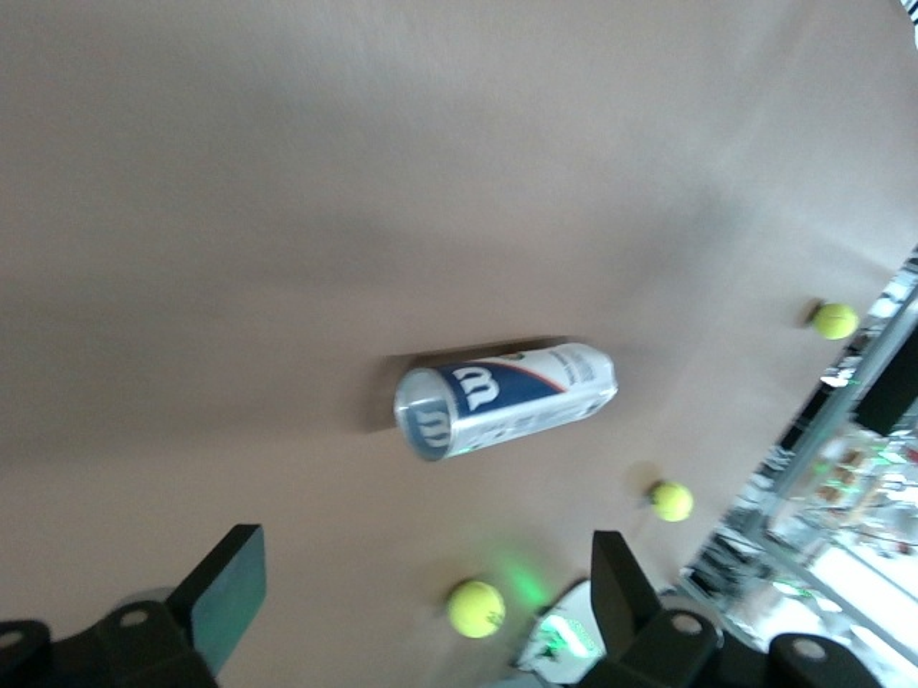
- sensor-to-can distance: 42.7 cm.
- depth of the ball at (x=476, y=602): 70.2 cm.
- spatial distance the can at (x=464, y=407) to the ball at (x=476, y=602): 39.1 cm.
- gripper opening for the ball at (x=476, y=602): 7.3 cm.
